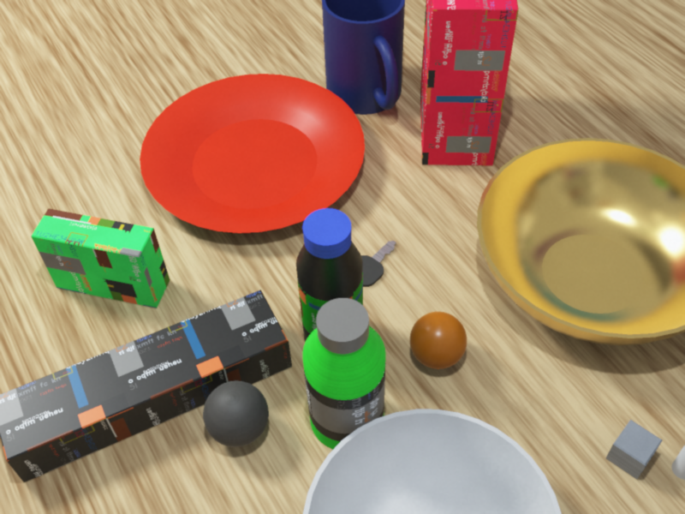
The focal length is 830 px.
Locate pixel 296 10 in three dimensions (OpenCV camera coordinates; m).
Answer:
(-0.047, -0.252, 0.853)

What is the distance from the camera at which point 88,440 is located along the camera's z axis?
543 millimetres

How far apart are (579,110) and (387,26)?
0.642ft

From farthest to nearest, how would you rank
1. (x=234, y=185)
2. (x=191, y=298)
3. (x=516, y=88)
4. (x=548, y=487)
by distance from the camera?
1. (x=516, y=88)
2. (x=234, y=185)
3. (x=191, y=298)
4. (x=548, y=487)

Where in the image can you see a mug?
(364, 52)

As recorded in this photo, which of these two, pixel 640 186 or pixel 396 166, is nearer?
pixel 640 186

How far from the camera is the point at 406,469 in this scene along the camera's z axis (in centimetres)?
53.5

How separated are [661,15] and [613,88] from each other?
12.8 cm

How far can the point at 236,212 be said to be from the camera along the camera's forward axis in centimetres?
67.6

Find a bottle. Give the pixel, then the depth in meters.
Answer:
(343, 371), 0.482 meters

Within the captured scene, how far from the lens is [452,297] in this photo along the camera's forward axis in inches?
24.69

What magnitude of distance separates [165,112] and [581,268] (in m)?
0.375

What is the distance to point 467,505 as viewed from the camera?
52.3 cm

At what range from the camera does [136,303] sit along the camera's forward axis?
0.629 metres

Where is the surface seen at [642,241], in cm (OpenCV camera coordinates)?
(23.3, -1.2, 64.7)

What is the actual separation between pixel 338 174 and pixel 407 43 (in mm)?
201

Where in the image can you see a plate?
(252,152)

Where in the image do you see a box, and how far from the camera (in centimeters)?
(464,79), 63.8 centimeters

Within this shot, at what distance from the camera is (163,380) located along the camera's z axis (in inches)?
21.60

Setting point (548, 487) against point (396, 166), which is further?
point (396, 166)

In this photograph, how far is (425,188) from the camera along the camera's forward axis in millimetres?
697
